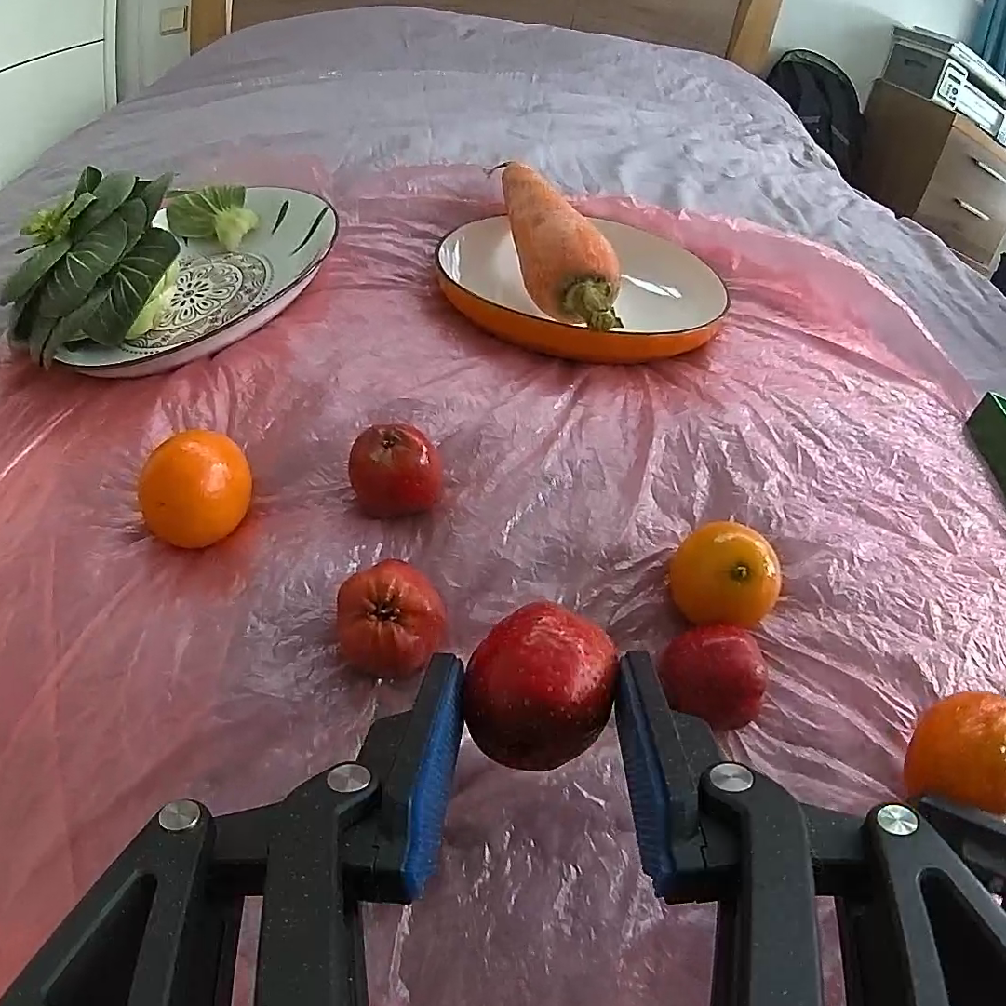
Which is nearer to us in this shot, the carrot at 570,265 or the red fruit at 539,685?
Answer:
The red fruit
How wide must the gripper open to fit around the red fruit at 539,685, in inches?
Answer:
1.2 in
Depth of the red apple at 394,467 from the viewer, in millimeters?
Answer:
177 mm
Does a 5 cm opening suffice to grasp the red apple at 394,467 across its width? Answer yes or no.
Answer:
Yes
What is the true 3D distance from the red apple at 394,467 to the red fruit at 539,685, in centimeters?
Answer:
9.7 cm
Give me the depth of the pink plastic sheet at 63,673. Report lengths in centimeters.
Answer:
12.4 cm
